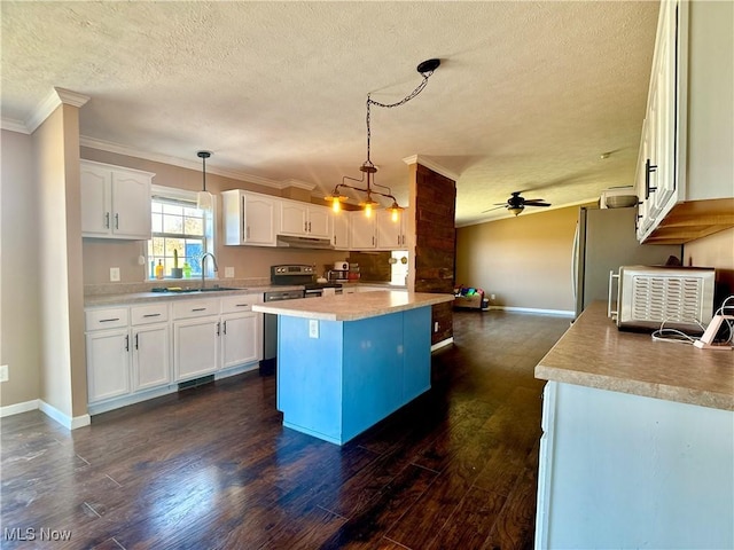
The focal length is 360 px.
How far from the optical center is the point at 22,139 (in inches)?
114

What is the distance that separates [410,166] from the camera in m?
4.29

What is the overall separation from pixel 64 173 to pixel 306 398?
92.2 inches

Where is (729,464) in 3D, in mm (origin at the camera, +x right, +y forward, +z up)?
(970, 949, -507)

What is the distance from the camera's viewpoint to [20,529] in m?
1.62

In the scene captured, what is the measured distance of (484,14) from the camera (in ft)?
5.74

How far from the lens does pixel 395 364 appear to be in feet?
9.45

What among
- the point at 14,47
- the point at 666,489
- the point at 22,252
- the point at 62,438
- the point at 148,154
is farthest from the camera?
the point at 148,154

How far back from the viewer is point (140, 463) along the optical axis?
7.02ft

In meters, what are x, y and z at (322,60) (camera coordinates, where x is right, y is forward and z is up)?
(-0.26, 2.12, 1.28)

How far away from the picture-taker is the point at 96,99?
8.39 feet

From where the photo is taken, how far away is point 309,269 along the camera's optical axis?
505 cm

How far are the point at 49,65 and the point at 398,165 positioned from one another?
10.6ft

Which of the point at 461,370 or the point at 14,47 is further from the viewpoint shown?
the point at 461,370

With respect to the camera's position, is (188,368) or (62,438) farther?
(188,368)

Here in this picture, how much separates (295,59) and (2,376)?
330 centimetres

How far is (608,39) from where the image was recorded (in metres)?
1.97

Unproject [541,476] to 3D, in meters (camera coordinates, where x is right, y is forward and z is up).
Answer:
(0.59, 1.19, -0.68)

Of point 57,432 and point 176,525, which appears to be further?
point 57,432

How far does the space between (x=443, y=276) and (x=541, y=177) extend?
2.17 meters

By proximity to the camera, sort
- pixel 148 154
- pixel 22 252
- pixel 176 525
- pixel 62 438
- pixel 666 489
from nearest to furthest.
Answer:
1. pixel 666 489
2. pixel 176 525
3. pixel 62 438
4. pixel 22 252
5. pixel 148 154

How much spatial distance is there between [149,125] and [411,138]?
7.63 feet

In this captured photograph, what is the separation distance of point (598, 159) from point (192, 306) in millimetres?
5047
